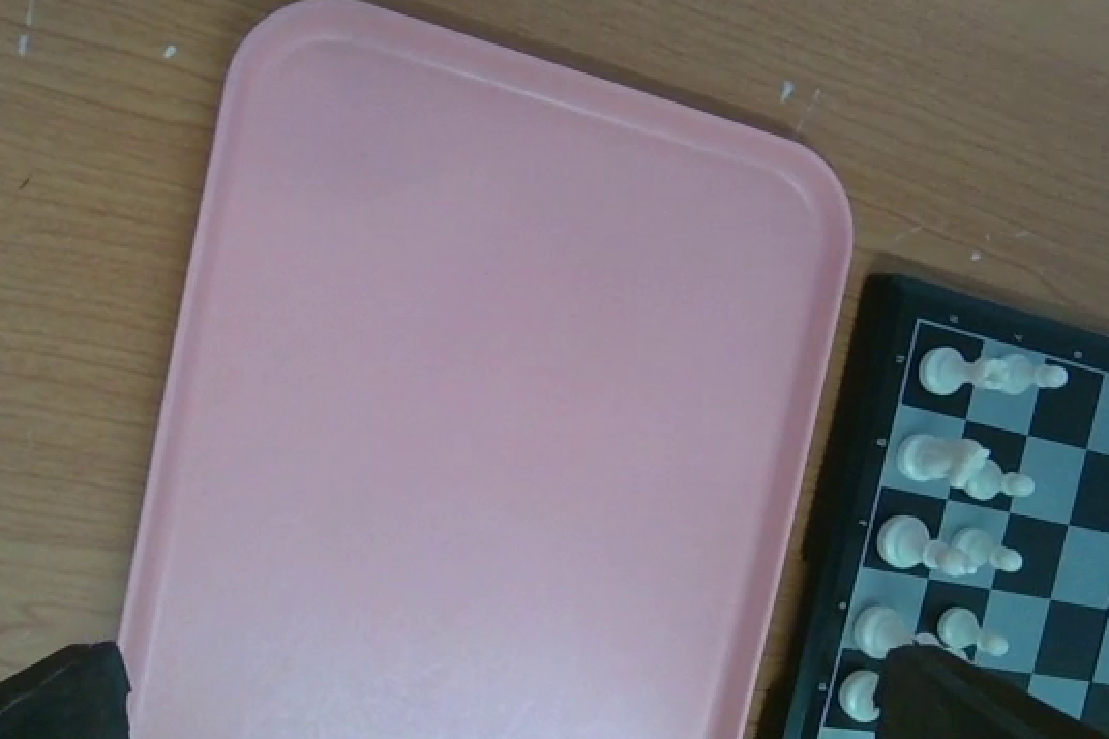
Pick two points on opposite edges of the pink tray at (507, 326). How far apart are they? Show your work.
Actual size ≈ 22.3 cm
Opposite edges: (161, 434), (781, 558)
Size in the image = sqrt((781 - 161)^2 + (558 - 434)^2) = 632 px
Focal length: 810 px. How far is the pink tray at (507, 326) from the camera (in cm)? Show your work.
Distance from the camera = focal length * actual size / size in the image = 810 * 22.3 / 632 = 28.6 cm
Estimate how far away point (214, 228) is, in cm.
24.6
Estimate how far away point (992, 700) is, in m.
0.074
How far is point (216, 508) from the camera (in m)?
0.256
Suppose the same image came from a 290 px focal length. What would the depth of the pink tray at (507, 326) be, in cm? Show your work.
Distance from the camera = focal length * actual size / size in the image = 290 * 22.3 / 632 = 10.2 cm
